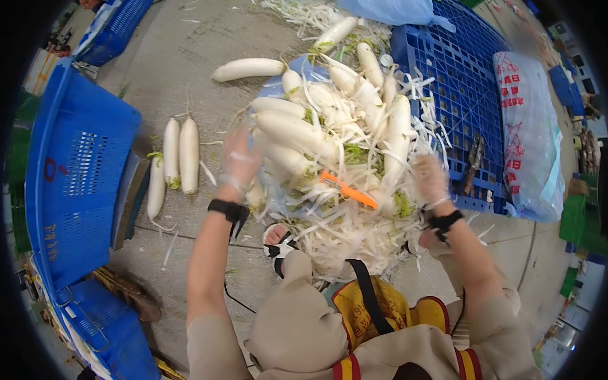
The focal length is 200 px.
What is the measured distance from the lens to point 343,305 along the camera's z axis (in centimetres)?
40.2

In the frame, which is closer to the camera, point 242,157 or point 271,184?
point 242,157

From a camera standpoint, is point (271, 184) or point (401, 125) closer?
point (401, 125)

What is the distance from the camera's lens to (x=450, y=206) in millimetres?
333

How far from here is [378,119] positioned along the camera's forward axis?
48.6 cm

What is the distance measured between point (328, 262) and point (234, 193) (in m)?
0.32

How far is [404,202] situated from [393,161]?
11.1cm

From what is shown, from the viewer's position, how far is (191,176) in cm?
56.1

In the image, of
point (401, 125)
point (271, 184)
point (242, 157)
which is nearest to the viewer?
point (242, 157)

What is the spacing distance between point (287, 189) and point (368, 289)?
33.2cm

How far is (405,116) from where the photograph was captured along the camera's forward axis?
44.8cm

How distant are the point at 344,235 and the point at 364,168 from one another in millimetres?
187

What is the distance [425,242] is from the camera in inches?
21.38

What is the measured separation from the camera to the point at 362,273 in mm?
429

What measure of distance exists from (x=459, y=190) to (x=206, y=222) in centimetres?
65.3

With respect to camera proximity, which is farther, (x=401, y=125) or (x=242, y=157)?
(x=401, y=125)

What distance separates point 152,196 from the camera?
54.4cm

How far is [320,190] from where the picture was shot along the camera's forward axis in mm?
507

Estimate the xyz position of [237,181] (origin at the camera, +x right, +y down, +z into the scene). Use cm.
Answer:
(-12.1, -1.6, 35.2)

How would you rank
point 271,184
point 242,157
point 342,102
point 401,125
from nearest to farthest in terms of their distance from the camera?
point 242,157, point 401,125, point 342,102, point 271,184

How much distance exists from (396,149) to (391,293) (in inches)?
14.08

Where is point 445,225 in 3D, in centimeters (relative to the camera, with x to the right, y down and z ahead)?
(30.2, 7.6, 34.7)

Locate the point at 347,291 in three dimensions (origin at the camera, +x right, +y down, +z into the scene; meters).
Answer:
(0.099, 0.237, 0.418)
